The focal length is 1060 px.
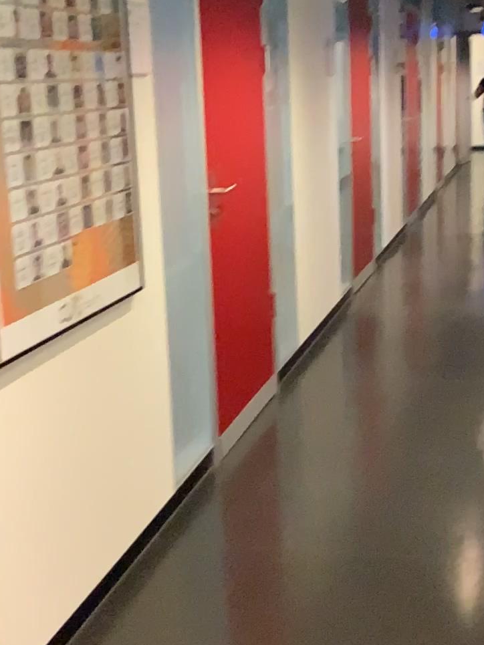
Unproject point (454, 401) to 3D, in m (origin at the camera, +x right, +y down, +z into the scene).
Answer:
(0.96, 0.35, 4.77)

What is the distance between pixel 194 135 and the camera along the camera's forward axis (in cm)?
382

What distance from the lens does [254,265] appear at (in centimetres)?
471

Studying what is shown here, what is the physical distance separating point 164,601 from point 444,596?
0.79 meters

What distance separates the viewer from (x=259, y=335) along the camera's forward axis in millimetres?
4880

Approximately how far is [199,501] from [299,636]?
101 centimetres

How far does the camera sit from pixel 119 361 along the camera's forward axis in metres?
3.15

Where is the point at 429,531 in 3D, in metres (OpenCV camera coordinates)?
(0.61, 0.67, 3.44)

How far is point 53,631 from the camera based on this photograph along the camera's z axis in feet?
9.35

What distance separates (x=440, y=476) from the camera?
3904mm

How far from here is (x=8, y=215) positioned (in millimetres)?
2430

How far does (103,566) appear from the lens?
10.2ft

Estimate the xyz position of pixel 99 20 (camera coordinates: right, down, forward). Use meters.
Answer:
(-0.39, -0.82, 2.85)

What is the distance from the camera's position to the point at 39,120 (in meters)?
2.55
